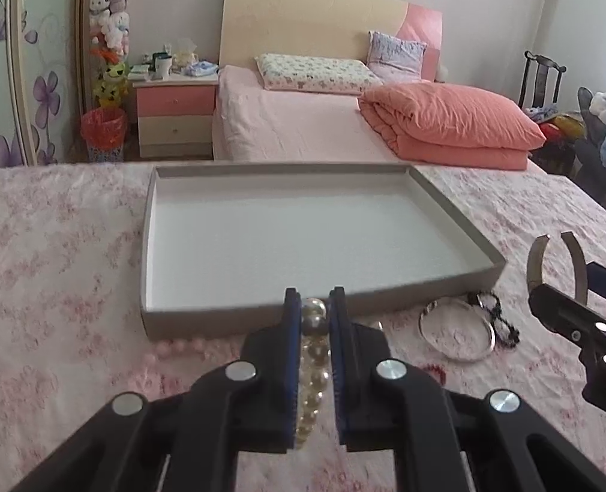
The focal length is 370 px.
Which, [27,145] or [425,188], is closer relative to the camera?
[425,188]

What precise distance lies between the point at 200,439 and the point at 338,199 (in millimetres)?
391

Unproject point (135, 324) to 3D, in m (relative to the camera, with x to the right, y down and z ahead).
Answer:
(-0.128, 0.062, 0.259)

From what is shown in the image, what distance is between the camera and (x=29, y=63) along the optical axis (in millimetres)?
1100

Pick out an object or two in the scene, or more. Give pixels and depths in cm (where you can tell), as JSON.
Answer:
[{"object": "cuff", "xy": [536, 263]}, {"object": "white pearl bracelet", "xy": [314, 359]}, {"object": "grey tray", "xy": [306, 243], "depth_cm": 36.3}]

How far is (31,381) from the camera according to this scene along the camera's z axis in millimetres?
197

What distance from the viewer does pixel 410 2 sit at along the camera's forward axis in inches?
79.70

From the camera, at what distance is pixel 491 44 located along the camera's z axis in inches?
92.68

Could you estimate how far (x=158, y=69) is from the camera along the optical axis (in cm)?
172.1

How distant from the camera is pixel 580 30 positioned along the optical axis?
192.9 centimetres

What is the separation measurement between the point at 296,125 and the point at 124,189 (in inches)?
44.14

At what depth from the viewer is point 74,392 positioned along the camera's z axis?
202mm

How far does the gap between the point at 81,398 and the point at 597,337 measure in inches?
11.50

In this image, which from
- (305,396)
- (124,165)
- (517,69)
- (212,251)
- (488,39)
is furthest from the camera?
(517,69)

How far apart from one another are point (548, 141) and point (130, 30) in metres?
2.749

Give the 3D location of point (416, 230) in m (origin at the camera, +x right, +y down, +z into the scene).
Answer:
(0.129, -0.017, 0.406)

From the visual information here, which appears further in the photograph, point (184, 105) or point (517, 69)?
point (517, 69)

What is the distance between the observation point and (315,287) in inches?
12.48
